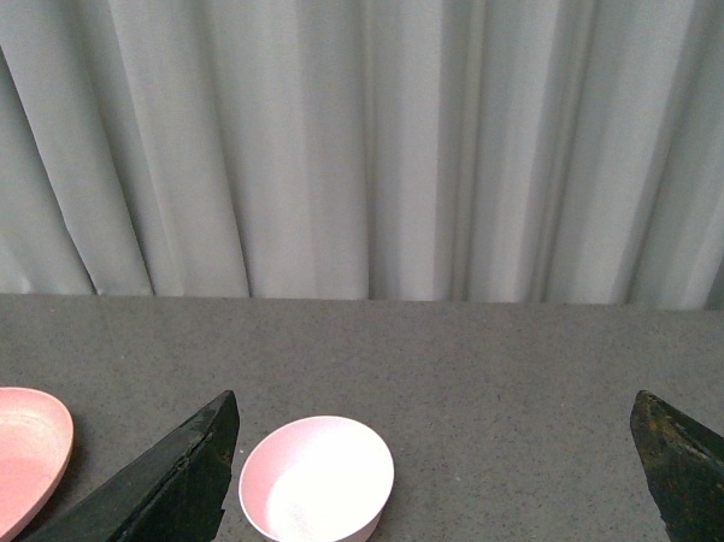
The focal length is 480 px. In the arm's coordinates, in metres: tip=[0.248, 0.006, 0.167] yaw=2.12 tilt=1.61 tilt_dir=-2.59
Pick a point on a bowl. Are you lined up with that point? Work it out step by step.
Bowl: pixel (316, 488)
Spot straight below the gripper: below the picture
Gap right in the picture ≈ -0.079 m
Gap up in the picture ≈ 0.215 m
Picture right, in the arm's axes = (cos(yaw), sin(yaw)) = (cos(2.12), sin(2.12)) = (-0.522, 0.853)
Picture up, in the arm's axes = (-sin(yaw), cos(yaw)) = (-0.853, -0.522)
Move = gap right * picture right + gap up * picture up = -0.079 * (-0.522, 0.853) + 0.215 * (-0.853, -0.522) = (-0.142, -0.180) m
Target = tip + move = (0.248, 0.006) + (-0.142, -0.180) = (0.106, -0.174) m
Distance to move = sqrt((-0.142)^2 + (-0.180)^2) = 0.229 m
Lined up (within 0.02 m)? 0.229 >= 0.02, so no
